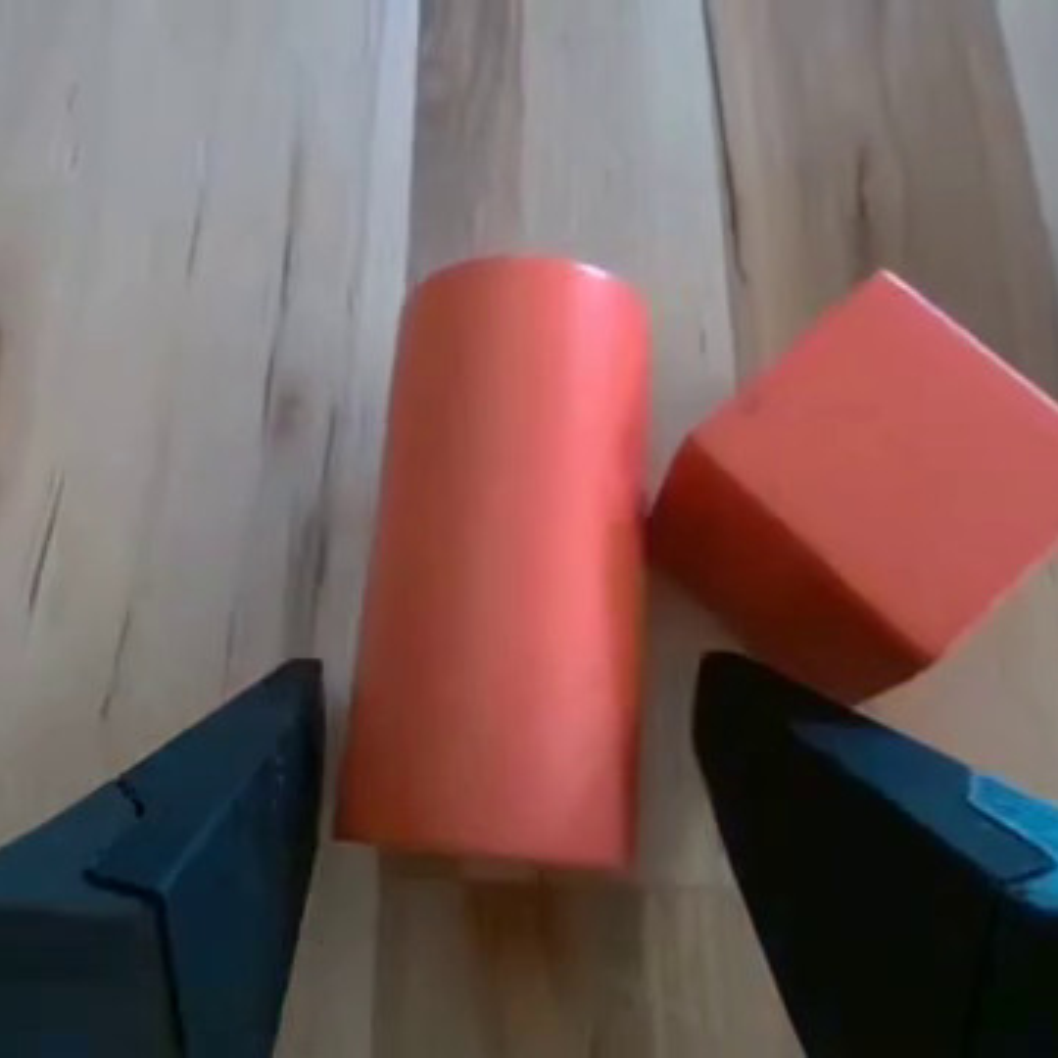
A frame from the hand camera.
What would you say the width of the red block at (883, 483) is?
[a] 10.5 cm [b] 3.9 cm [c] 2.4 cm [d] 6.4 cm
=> b
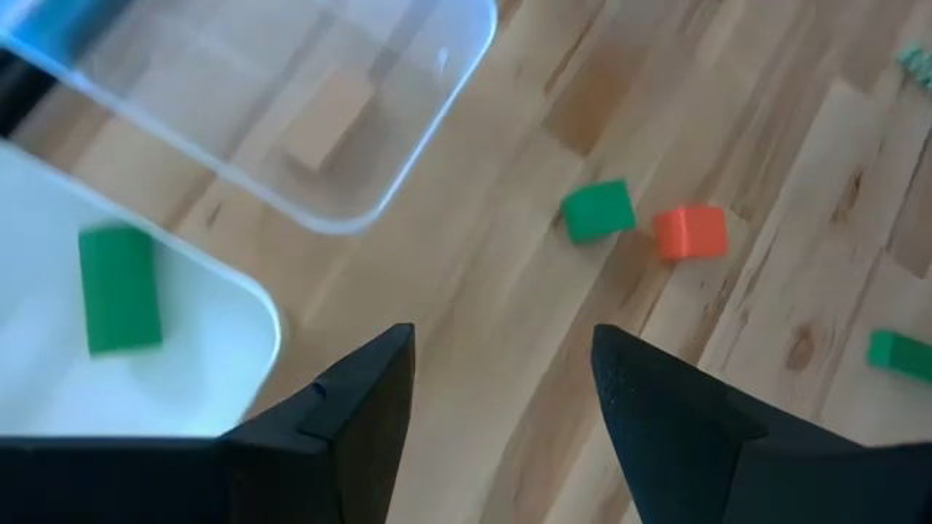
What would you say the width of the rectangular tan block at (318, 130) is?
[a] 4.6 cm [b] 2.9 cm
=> b
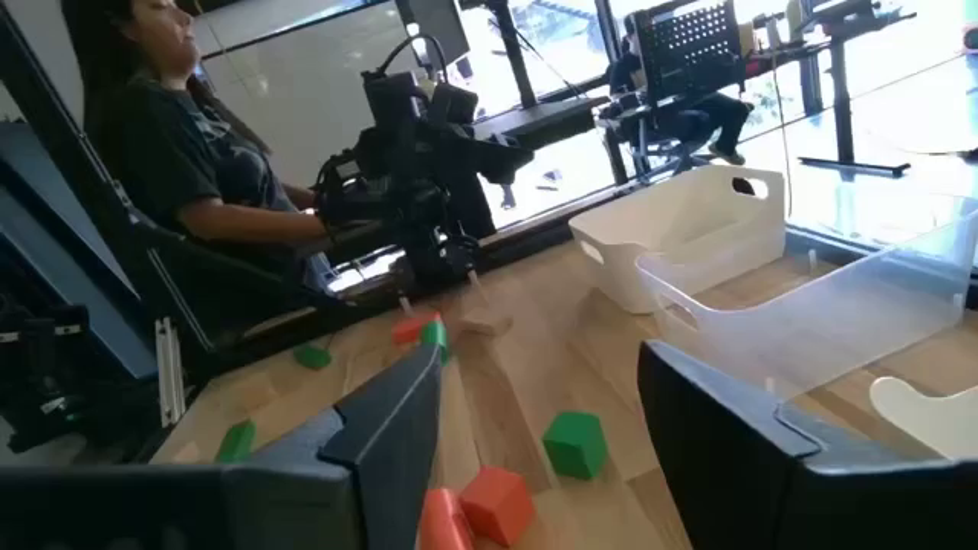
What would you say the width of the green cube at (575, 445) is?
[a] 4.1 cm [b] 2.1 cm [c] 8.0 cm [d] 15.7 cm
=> a
